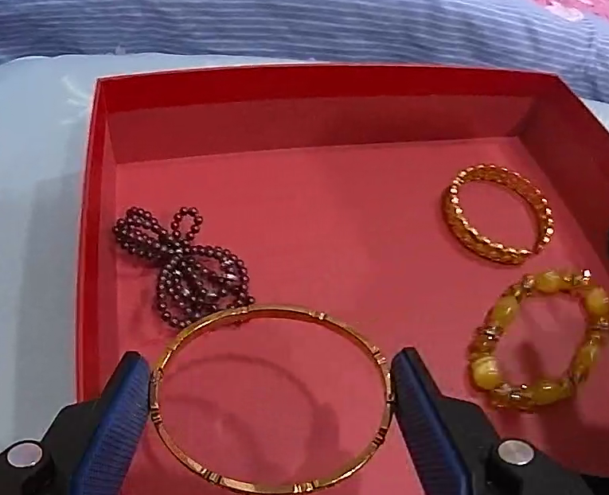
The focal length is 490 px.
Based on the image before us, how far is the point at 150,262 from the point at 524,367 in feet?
0.513

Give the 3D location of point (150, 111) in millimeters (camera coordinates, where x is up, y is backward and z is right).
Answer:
(59, -198, -66)

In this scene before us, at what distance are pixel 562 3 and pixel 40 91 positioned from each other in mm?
427

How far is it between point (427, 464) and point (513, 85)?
217mm

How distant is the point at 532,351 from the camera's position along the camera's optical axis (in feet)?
0.613

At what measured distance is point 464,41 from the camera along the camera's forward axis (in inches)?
13.01

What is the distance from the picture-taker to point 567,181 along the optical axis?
24.2cm

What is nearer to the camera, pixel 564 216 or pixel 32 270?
pixel 32 270

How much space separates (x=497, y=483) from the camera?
70 millimetres

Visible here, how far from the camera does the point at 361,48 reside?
338 millimetres

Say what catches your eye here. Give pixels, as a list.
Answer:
- dark beaded chain (186, 269)
- yellow beaded bracelet (540, 348)
- woven gold bracelet (497, 221)
- thin gold bangle (270, 400)
- red box (99, 205)

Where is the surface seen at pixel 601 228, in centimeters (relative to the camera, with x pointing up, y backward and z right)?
(0.8, -22.2, 15.5)

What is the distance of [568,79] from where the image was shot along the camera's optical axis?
0.348 meters

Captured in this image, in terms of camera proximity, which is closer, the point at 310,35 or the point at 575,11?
the point at 310,35

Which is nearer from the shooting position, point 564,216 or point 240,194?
point 240,194

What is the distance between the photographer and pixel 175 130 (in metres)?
0.210

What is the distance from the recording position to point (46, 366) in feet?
0.511

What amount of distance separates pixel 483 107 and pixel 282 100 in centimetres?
11.2
